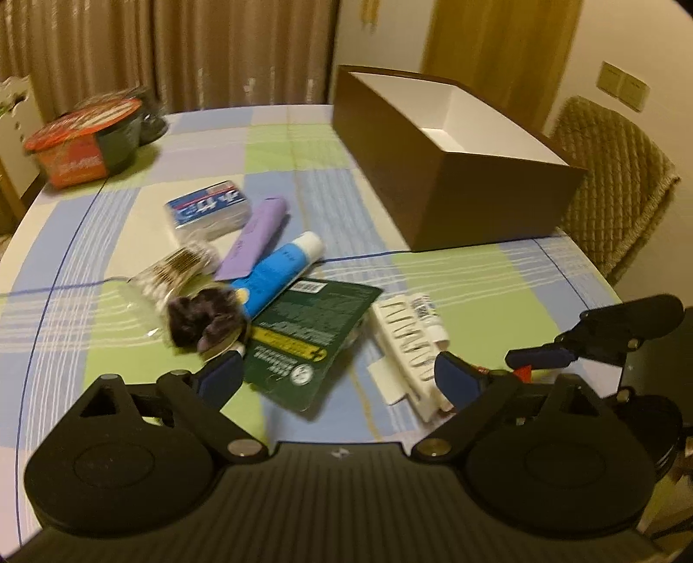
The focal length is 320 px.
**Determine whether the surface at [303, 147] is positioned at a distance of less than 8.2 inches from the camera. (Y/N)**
N

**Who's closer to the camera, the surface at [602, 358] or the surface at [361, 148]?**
The surface at [602, 358]

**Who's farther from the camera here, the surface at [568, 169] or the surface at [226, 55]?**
The surface at [226, 55]

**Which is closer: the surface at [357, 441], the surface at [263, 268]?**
The surface at [357, 441]

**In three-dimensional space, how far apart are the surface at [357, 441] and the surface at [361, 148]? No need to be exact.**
About 14 inches

